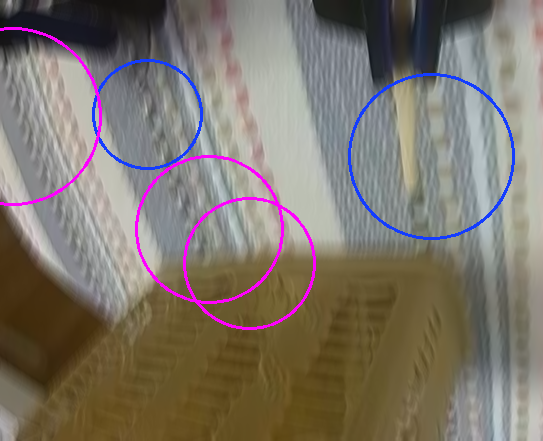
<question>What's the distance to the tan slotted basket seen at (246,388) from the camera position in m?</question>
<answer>0.184 m</answer>
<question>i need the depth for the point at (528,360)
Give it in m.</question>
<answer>0.222 m</answer>
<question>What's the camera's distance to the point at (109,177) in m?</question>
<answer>0.292 m</answer>
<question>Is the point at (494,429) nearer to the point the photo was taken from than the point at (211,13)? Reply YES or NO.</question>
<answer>NO</answer>
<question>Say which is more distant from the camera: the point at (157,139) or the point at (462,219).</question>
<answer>the point at (157,139)</answer>
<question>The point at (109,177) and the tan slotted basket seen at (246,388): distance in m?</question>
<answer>0.164 m</answer>
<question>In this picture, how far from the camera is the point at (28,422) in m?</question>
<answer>0.215 m</answer>
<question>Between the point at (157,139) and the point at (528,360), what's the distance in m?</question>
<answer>0.220 m</answer>
